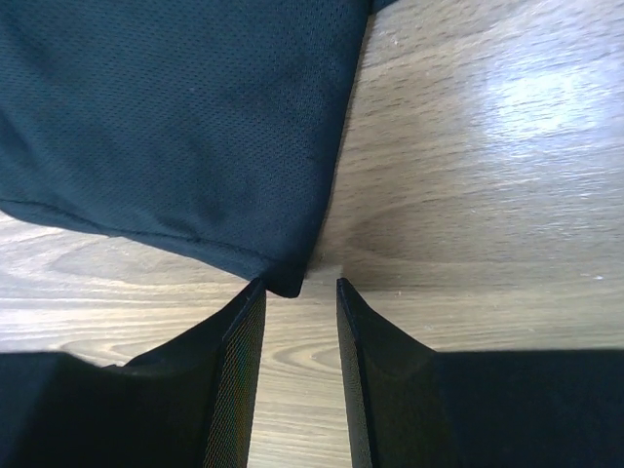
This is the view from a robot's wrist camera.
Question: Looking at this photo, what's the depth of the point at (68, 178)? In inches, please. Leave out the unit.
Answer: 5.4

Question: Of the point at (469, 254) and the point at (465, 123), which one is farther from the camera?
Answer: point at (469, 254)

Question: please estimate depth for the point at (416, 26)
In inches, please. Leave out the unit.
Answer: 3.6

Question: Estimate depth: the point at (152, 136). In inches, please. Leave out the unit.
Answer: 4.8

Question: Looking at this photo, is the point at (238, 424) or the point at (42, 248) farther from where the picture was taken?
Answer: point at (42, 248)

